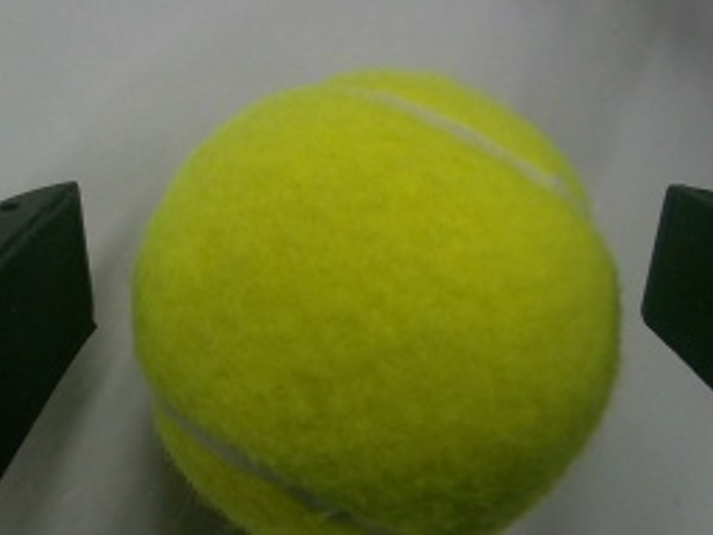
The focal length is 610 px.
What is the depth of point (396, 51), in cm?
14.5
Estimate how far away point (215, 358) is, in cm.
6.1
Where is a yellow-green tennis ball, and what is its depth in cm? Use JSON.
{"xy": [380, 296], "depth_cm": 5.6}
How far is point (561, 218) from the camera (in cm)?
6.5
